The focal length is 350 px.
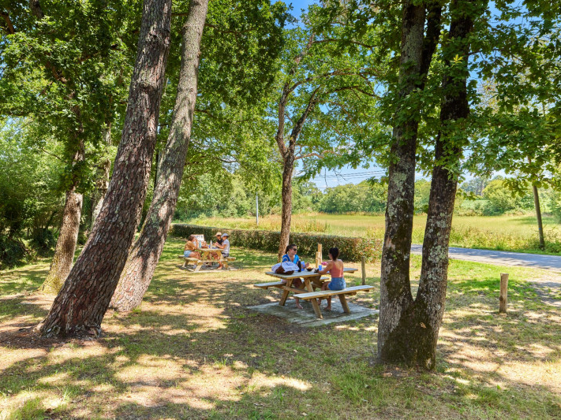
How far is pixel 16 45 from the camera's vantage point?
6.26 meters

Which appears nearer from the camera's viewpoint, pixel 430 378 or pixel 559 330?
pixel 430 378

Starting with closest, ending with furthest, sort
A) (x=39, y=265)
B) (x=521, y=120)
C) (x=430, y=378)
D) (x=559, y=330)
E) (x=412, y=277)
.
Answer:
(x=521, y=120) → (x=430, y=378) → (x=559, y=330) → (x=412, y=277) → (x=39, y=265)

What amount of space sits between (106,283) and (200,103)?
36.6 feet

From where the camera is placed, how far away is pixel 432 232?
14.3ft

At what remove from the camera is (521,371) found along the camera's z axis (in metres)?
4.59

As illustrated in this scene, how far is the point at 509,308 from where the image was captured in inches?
301

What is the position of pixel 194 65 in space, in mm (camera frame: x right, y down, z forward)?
(-1838, -3091, 7305)

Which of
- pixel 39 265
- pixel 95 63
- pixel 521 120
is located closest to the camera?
pixel 521 120

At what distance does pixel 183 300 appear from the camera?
8.07 meters

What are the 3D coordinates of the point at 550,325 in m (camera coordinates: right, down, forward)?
(4.90, 2.11, 6.46)

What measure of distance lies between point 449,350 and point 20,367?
574 centimetres

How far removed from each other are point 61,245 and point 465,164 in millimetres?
8753

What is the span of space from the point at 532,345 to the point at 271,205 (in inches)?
499

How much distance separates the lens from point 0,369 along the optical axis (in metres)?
3.87

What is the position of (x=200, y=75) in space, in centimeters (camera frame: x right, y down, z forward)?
(-276, -465, 1183)

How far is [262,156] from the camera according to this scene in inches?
655

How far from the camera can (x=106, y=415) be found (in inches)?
122

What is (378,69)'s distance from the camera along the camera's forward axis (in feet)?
35.3

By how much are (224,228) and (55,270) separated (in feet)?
57.5

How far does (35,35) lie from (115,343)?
6.44m

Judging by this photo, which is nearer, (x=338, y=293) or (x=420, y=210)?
(x=420, y=210)

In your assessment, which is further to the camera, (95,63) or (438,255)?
(95,63)
